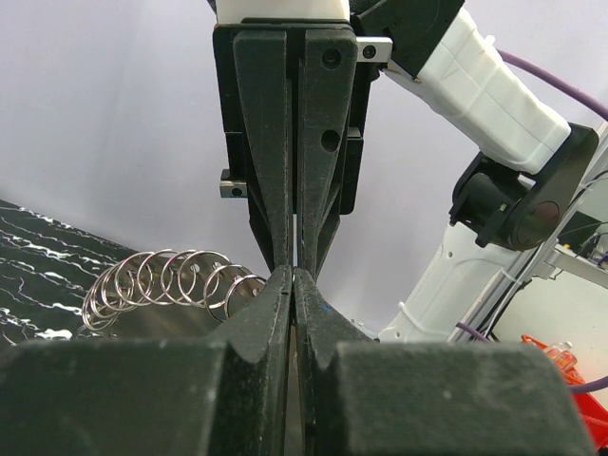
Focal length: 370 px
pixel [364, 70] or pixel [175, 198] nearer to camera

pixel [364, 70]

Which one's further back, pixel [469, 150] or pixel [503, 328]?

pixel [503, 328]

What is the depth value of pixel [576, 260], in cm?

73.0

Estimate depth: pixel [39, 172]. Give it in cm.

68.4

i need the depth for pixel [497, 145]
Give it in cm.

33.8

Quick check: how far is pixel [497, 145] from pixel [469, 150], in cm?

35.0

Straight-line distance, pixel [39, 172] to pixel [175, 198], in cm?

25.6

